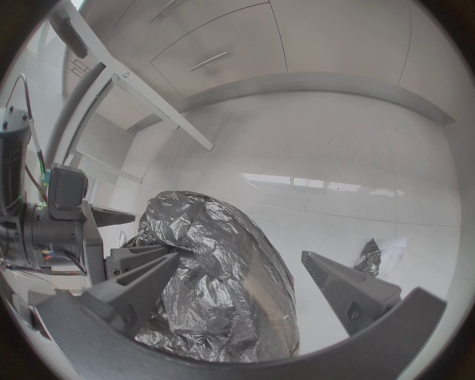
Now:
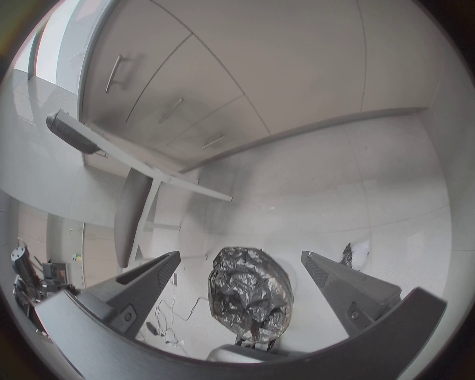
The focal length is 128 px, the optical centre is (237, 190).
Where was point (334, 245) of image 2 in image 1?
[350, 237]
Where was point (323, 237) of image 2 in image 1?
[336, 224]
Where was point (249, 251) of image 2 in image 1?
[210, 203]
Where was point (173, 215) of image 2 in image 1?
[139, 166]
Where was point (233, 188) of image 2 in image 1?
[217, 136]
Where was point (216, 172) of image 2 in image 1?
[202, 117]
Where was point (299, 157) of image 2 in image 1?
[316, 113]
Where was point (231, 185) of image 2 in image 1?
[217, 132]
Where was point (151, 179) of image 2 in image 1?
[104, 66]
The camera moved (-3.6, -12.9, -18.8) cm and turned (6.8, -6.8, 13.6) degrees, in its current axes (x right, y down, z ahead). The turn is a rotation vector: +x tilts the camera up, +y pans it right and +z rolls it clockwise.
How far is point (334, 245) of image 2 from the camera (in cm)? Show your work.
In image 1: (350, 237)
Lens distortion: too large to triangulate
Depth by eye ≈ 37.7 cm
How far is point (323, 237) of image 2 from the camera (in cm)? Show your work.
In image 1: (336, 224)
Lens distortion: too large to triangulate
Depth by eye ≈ 40.7 cm
